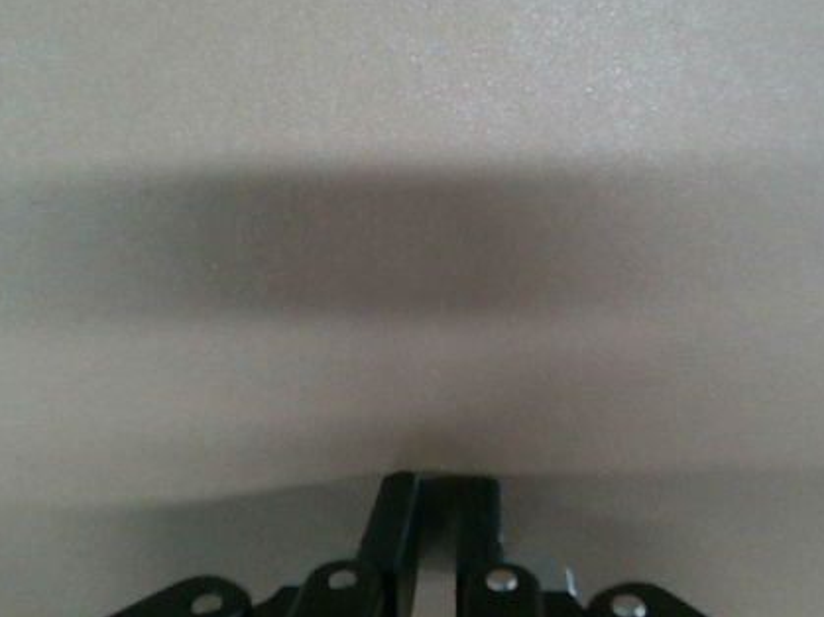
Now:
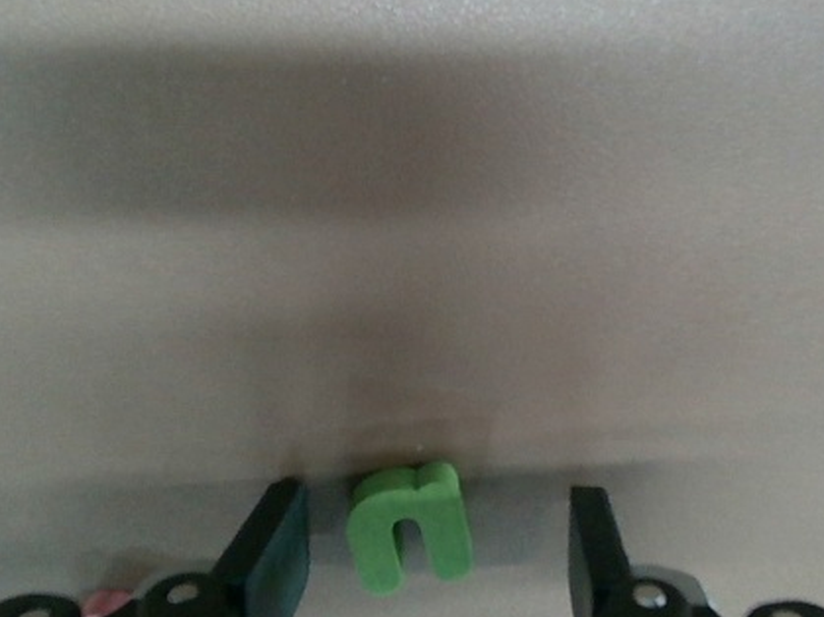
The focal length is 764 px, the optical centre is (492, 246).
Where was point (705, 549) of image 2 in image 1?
out of view
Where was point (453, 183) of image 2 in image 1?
[535, 549]
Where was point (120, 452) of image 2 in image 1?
out of view
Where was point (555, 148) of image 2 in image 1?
[625, 518]
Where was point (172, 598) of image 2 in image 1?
on the gripper
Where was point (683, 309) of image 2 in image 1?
out of view
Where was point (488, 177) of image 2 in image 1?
[566, 544]
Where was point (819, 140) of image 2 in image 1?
out of view
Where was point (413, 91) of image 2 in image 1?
[501, 474]
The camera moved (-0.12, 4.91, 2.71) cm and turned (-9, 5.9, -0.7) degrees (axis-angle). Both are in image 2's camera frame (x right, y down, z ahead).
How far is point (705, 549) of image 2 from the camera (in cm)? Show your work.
Same point in image 1: out of view, so can't triangulate
Depth by eye ≈ 16.7 cm
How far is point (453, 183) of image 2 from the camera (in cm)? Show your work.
Same point in image 1: (535, 549)
Lens distortion: small
Corrected for the turn = (535, 549) rotated by (9, -5.9, 0.7) degrees = (453, 417)
Shift in y = 417 - 183 = 234 px
Pixels from centre = 417 - 246 = 171 px
Depth = (focal length × move down - pixels from centre × move ahead) / shift = (764 × 4.91 - 171 × 2.71) / 234 = (3751.24 - 463.41) / 234 = 3287.83 / 234 = 14.1 cm
